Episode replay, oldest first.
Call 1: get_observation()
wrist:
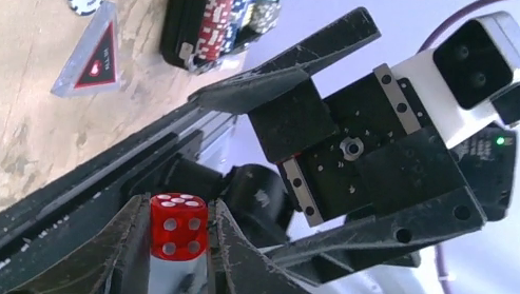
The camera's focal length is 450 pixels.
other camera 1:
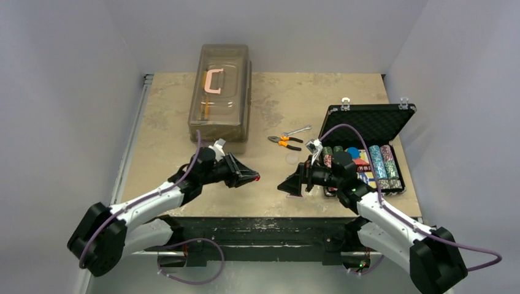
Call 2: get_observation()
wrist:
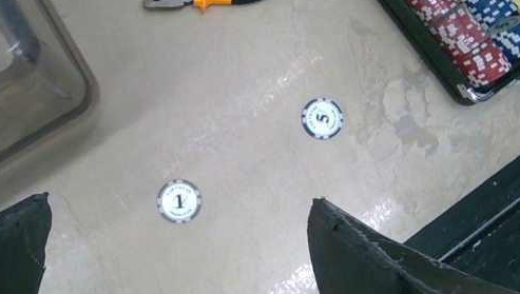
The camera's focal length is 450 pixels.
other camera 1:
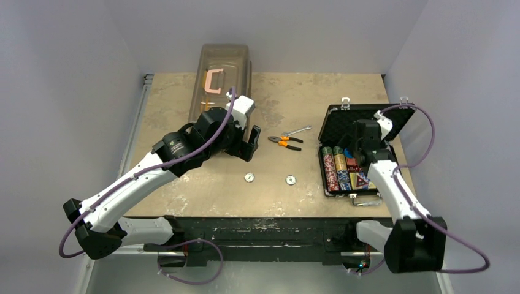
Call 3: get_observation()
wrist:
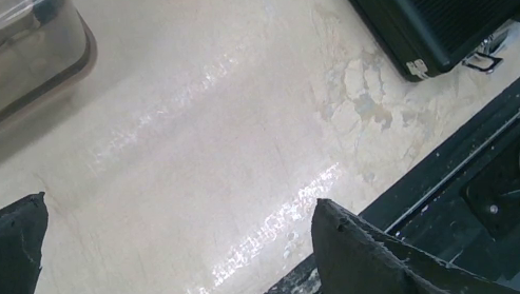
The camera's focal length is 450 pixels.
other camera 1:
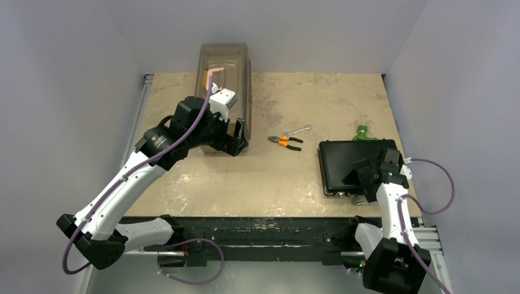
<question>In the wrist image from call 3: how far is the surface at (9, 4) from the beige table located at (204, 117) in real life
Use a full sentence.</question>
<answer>The beige table located at (204, 117) and the surface at (9, 4) sit about 251 millimeters from each other.</answer>
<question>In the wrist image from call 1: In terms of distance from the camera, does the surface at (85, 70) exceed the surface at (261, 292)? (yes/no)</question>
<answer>Yes</answer>
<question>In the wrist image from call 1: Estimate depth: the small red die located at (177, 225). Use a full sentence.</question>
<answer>As far as I can tell, the small red die located at (177, 225) is 128 millimeters from the camera.</answer>
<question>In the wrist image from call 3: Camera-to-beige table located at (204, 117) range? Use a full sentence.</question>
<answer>The distance between the lens and the beige table located at (204, 117) is 438 millimeters.</answer>
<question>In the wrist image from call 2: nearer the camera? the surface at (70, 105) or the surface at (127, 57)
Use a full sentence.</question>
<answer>Of the surface at (70, 105) and the surface at (127, 57), the lower depth value goes to the surface at (70, 105).</answer>
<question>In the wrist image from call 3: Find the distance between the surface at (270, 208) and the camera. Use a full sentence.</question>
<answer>From the lens, the surface at (270, 208) is about 455 millimeters away.</answer>
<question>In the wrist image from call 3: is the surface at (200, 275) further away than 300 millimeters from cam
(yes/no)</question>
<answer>Yes</answer>
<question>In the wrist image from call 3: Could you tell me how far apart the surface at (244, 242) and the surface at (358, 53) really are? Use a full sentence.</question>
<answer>The vector from the surface at (244, 242) to the surface at (358, 53) has a length of 236 millimeters.</answer>
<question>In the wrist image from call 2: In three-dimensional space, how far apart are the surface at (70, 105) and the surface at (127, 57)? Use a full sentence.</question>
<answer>The distance of the surface at (70, 105) from the surface at (127, 57) is about 145 millimeters.</answer>
